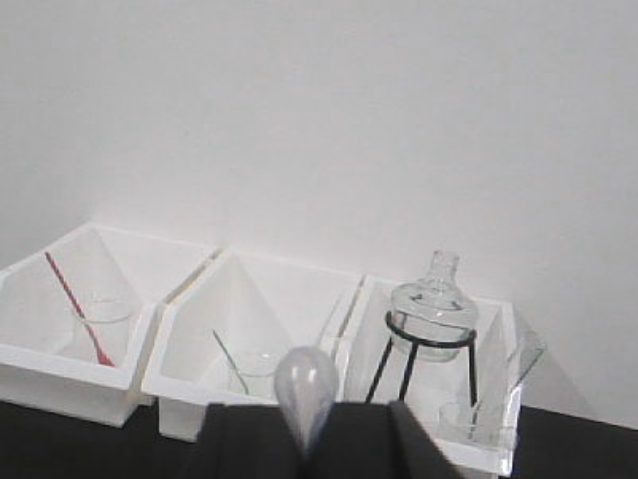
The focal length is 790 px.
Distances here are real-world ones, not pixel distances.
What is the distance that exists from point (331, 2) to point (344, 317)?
1.002 ft

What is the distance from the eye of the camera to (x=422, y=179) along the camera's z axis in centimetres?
80.1

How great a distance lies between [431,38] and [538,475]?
42.1 cm

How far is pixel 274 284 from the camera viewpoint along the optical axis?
0.850 meters

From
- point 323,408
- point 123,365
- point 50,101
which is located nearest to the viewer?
point 323,408

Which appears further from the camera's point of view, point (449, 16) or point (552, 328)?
point (552, 328)

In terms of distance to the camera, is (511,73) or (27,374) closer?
(27,374)

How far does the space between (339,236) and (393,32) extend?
21.4 cm

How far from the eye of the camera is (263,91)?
804 millimetres

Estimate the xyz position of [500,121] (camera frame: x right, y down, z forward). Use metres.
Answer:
(0.176, -0.115, 0.773)

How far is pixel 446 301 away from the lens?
0.677 m

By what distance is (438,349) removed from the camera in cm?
66.7

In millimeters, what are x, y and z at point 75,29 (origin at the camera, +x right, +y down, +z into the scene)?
(-253, -218, 820)

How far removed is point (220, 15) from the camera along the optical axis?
0.790m

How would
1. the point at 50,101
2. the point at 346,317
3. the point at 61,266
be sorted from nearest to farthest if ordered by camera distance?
the point at 346,317
the point at 61,266
the point at 50,101

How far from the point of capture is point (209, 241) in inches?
33.99

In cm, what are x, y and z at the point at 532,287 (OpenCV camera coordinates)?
(21.9, 5.0, 81.5)

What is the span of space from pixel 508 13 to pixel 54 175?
506 mm

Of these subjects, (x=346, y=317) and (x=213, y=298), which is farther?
(x=213, y=298)

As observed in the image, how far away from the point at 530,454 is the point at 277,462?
0.713m

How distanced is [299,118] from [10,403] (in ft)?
1.277

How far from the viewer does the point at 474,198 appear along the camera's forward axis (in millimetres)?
798

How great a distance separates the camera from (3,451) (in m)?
0.643
